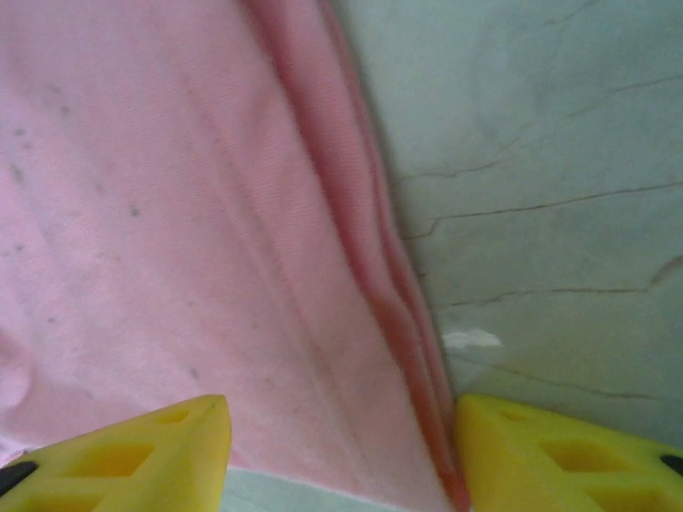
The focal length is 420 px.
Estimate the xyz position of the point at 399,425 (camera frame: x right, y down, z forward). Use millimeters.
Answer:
(14, 37, 92)

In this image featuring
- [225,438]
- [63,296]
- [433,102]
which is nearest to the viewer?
[433,102]

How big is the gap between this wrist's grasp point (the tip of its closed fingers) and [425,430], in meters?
0.02

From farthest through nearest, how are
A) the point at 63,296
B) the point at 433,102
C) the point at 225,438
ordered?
the point at 63,296 → the point at 225,438 → the point at 433,102

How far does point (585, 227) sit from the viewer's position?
6.3 centimetres

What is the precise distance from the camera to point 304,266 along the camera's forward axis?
0.286ft

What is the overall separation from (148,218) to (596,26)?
10.1 cm

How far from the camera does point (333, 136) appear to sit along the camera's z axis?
2.96 inches

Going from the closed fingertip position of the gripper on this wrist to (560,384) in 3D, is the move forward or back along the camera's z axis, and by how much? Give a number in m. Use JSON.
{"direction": "back", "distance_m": 0.018}

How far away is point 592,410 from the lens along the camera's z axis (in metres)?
0.07

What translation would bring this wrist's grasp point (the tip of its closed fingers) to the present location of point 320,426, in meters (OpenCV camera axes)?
(-0.005, 0.007, 0.011)

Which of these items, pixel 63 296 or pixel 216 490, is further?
pixel 63 296

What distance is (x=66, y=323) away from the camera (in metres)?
0.15

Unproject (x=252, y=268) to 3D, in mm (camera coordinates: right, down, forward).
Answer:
(-20, 3, 98)

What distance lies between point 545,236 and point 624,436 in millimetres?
36

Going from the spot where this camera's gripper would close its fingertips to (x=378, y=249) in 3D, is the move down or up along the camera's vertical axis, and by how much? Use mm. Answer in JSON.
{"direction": "up", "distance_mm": 37}

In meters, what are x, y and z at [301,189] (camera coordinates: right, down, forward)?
(-0.007, -0.013, 0.081)

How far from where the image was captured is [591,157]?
0.193 ft

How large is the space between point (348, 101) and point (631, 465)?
0.233ft

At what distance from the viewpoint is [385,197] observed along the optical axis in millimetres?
76

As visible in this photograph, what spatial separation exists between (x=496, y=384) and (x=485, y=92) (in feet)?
0.18

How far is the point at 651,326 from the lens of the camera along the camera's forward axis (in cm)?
6.4

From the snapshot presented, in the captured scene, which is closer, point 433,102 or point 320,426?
point 433,102

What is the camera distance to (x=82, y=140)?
110 mm

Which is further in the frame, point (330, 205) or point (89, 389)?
point (89, 389)
